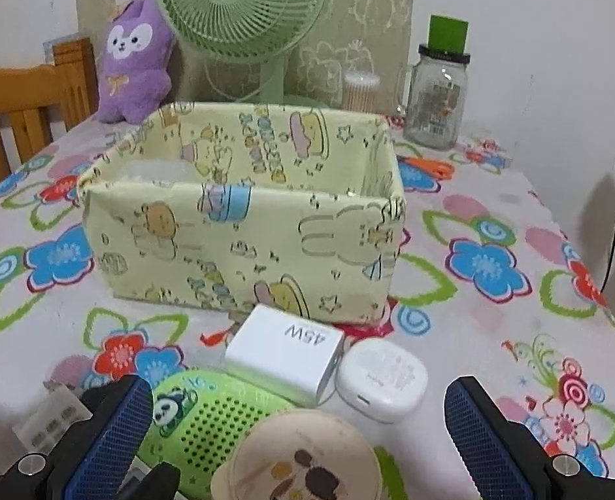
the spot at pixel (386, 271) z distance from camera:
23.5 centimeters.
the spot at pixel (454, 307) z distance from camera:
28.7 centimeters.
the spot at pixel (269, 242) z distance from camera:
22.6 centimeters.
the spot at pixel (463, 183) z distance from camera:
45.9 centimeters.
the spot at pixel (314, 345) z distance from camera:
22.2 centimeters.
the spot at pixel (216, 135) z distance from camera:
34.6 centimeters.
